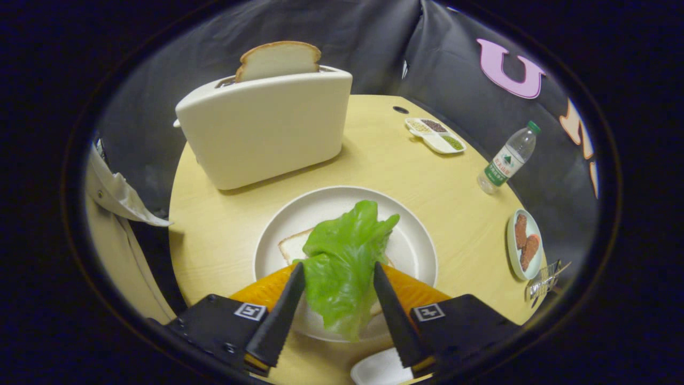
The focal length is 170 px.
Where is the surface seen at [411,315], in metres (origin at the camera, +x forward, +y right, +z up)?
(0.064, 0.032, -0.067)

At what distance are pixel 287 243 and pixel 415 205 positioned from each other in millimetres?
200

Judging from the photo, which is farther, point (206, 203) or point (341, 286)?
point (206, 203)

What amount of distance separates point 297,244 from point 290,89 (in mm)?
188

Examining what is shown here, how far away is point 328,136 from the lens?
0.231 metres

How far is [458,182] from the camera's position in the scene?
314 millimetres

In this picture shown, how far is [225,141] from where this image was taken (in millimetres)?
150

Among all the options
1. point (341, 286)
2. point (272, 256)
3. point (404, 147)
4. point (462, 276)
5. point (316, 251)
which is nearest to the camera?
point (341, 286)

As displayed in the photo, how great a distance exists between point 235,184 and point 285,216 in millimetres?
103

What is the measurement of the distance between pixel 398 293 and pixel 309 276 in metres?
0.078

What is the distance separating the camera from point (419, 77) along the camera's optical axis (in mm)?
531

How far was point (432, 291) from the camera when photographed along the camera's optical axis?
8.7 centimetres

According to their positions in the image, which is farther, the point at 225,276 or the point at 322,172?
the point at 322,172

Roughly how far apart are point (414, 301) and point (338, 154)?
28.2 centimetres

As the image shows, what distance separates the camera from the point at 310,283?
0.129m

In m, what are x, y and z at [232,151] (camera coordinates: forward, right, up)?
(0.167, -0.133, 0.064)

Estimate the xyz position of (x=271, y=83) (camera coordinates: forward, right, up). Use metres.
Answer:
(0.119, -0.072, 0.126)

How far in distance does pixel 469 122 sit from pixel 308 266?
71.2 cm

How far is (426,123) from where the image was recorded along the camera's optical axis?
414 millimetres

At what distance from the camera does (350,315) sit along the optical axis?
10.9 cm

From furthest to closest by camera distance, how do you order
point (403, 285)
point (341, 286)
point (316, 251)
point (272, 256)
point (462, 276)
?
1. point (462, 276)
2. point (272, 256)
3. point (316, 251)
4. point (341, 286)
5. point (403, 285)

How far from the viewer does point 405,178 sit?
296 mm

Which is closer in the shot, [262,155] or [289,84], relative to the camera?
[289,84]
